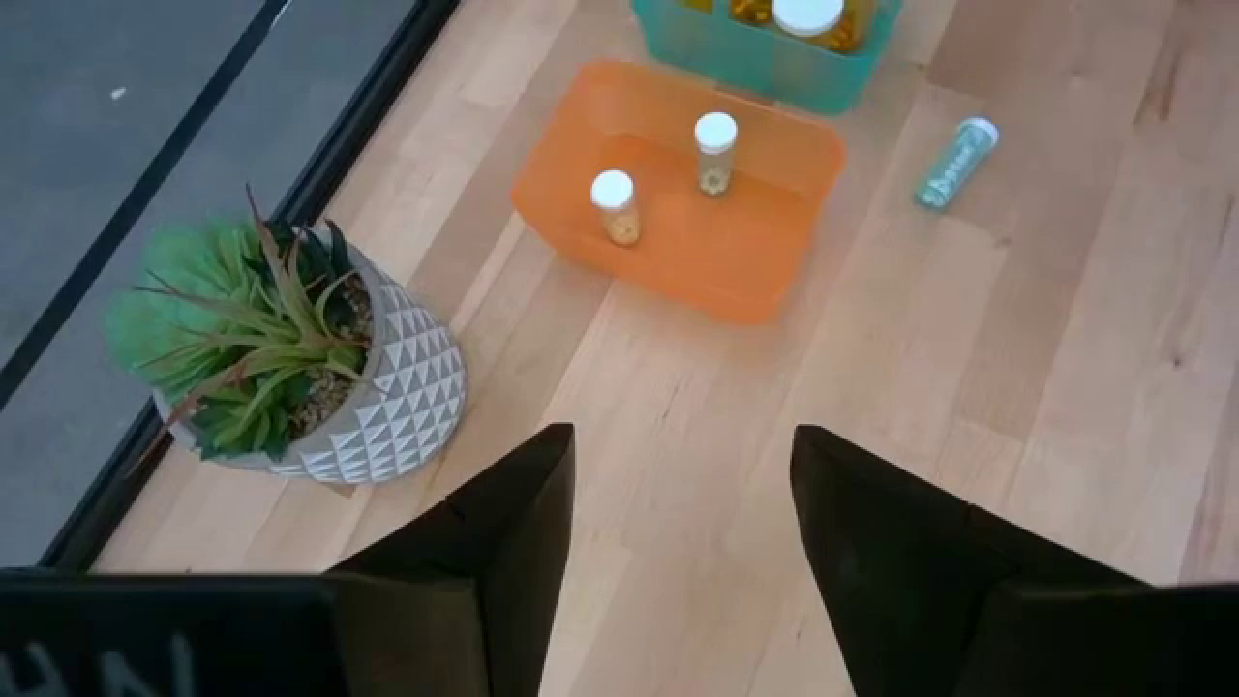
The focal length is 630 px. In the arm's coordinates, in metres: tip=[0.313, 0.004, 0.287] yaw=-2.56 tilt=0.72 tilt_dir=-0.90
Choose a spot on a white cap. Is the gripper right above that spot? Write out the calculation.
White cap: at (717, 128)
Where the gripper would land: (684, 556)
Error right in the picture ~ 0.031 m
Error up in the picture ~ 0.255 m
Picture right, in the arm's axes = (cos(yaw), sin(yaw)) = (cos(-2.56), sin(-2.56)) = (-0.836, -0.549)
Picture up, in the arm's axes = (-sin(yaw), cos(yaw)) = (0.549, -0.836)
Move = error right * picture right + error up * picture up = 0.031 * (-0.836, -0.549) + 0.255 * (0.549, -0.836) = (0.114, -0.230) m
Target = tip + move = (0.313, 0.004) + (0.114, -0.230) = (0.427, -0.226) m
Length of the move = sqrt(0.114**2 + (-0.230)**2) = 0.257 m
Lined up (within 0.02 m)? 0.257 >= 0.02, so no
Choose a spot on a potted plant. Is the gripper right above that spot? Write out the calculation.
Potted plant: at (299, 364)
Where the gripper would land: (684, 556)
Error right in the picture ~ -0.178 m
Error up in the picture ~ 0.080 m
Picture right, in the arm's axes = (cos(yaw), sin(yaw)) = (cos(-2.56), sin(-2.56)) = (-0.836, -0.549)
Picture up, in the arm's axes = (-sin(yaw), cos(yaw)) = (0.549, -0.836)
Move = error right * picture right + error up * picture up = -0.178 * (-0.836, -0.549) + 0.080 * (0.549, -0.836) = (0.193, 0.031) m
Target = tip + move = (0.313, 0.004) + (0.193, 0.031) = (0.506, 0.035) m
Length of the move = sqrt(0.193**2 + 0.031**2) = 0.195 m
Lined up (within 0.02 m)? 0.195 >= 0.02, so no
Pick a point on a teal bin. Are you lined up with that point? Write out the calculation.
Teal bin: at (815, 78)
Where the gripper would land: (684, 556)
Error right in the picture ~ 0.103 m
Error up in the picture ~ 0.312 m
Picture right, in the arm's axes = (cos(yaw), sin(yaw)) = (cos(-2.56), sin(-2.56)) = (-0.836, -0.549)
Picture up, in the arm's axes = (-sin(yaw), cos(yaw)) = (0.549, -0.836)
Move = error right * picture right + error up * picture up = 0.103 * (-0.836, -0.549) + 0.312 * (0.549, -0.836) = (0.085, -0.317) m
Target = tip + move = (0.313, 0.004) + (0.085, -0.317) = (0.398, -0.313) m
Length of the move = sqrt(0.085**2 + (-0.317)**2) = 0.328 m
Lined up (within 0.02 m)? 0.328 >= 0.02, so no
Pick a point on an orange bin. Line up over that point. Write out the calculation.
Orange bin: at (717, 254)
Where the gripper would land: (684, 556)
Error right in the picture ~ 0.031 m
Error up in the picture ~ 0.202 m
Picture right, in the arm's axes = (cos(yaw), sin(yaw)) = (cos(-2.56), sin(-2.56)) = (-0.836, -0.549)
Picture up, in the arm's axes = (-sin(yaw), cos(yaw)) = (0.549, -0.836)
Move = error right * picture right + error up * picture up = 0.031 * (-0.836, -0.549) + 0.202 * (0.549, -0.836) = (0.085, -0.186) m
Target = tip + move = (0.313, 0.004) + (0.085, -0.186) = (0.398, -0.182) m
Length of the move = sqrt(0.085**2 + (-0.186)**2) = 0.205 m
Already lined up (within 0.02 m)? 0.205 >= 0.02, so no
